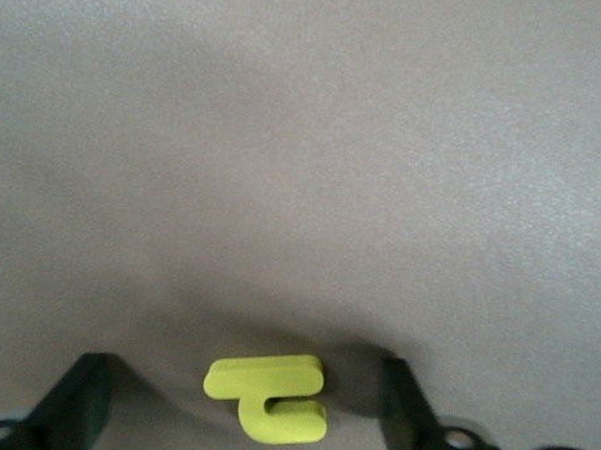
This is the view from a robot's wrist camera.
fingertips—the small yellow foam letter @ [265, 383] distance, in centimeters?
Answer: The fingertips are 2.8 cm from the small yellow foam letter @ [265, 383].
